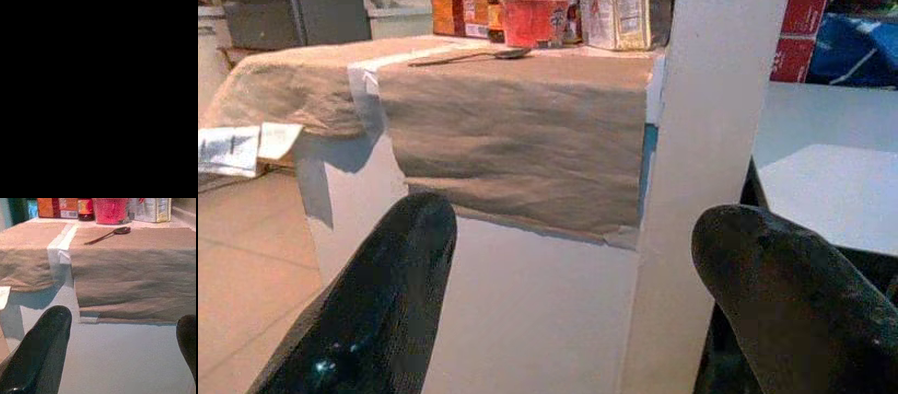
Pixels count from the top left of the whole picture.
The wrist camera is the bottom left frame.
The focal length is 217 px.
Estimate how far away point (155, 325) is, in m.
0.547
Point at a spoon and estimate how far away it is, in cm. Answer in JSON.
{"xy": [109, 232], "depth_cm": 56.2}
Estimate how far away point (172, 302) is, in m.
0.499
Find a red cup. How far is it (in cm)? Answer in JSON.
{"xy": [110, 208], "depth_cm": 66.3}
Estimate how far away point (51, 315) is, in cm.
9.3
